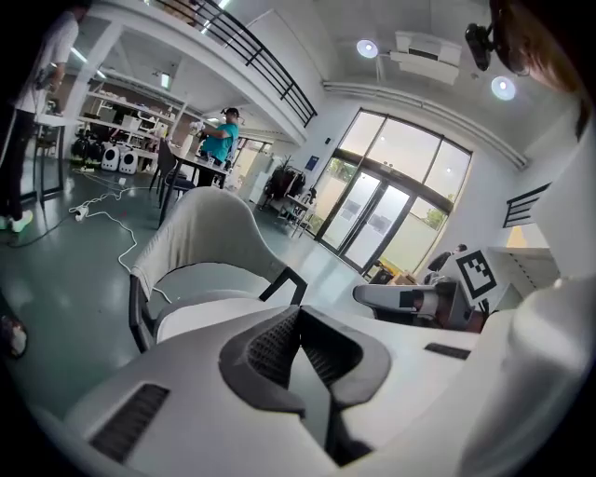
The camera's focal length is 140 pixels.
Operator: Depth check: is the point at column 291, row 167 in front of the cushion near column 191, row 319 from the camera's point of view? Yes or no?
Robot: no
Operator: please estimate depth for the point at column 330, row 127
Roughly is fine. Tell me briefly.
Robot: 3.6 m, roughly.
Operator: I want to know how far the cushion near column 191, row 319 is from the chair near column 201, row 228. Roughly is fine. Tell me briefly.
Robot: Around 0.3 m, point to point.
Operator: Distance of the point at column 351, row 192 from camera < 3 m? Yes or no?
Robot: no
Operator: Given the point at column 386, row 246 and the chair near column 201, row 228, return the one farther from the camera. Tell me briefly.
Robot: My answer is the point at column 386, row 246.
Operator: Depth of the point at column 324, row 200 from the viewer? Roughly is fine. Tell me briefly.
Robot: Around 3.9 m.
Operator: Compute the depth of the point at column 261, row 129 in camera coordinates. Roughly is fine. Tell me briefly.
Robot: 4.7 m.
